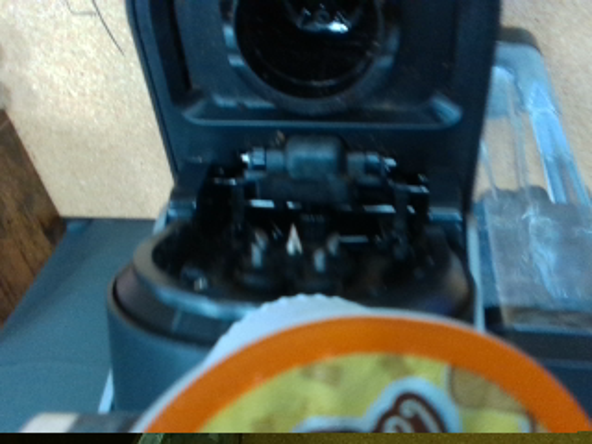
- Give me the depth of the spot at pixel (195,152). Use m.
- Looks like 0.222 metres.
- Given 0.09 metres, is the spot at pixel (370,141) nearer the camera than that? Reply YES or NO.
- NO
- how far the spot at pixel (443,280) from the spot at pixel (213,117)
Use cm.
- It's about 10.8 centimetres.
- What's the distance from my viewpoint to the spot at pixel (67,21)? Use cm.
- About 49.4 centimetres.
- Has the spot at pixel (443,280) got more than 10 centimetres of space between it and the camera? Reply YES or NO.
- YES
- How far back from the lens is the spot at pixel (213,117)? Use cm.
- Depth: 21.3 centimetres.
